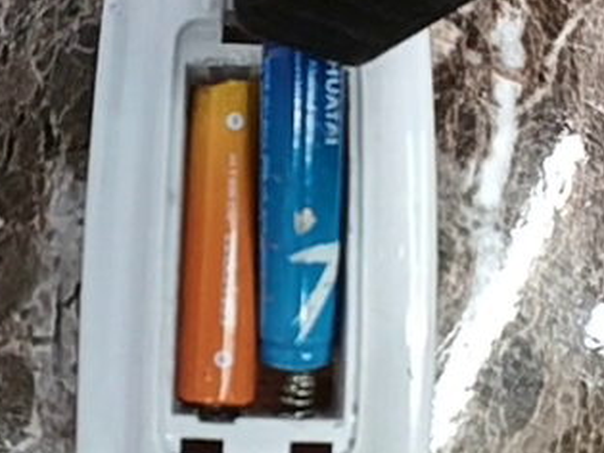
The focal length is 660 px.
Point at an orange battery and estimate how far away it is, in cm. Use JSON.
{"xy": [219, 204], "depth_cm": 8.4}
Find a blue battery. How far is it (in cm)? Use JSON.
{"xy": [305, 85], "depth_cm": 8.1}
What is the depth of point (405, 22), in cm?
6.1
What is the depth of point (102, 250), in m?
0.086
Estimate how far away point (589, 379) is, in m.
0.099
